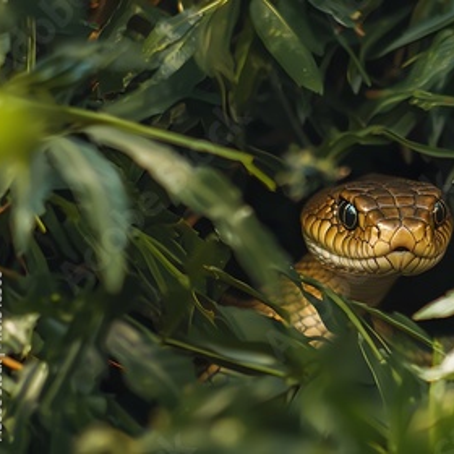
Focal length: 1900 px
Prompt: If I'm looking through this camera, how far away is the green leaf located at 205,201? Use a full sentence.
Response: Judging by eye, the green leaf located at 205,201 is 15.0 inches from the camera.

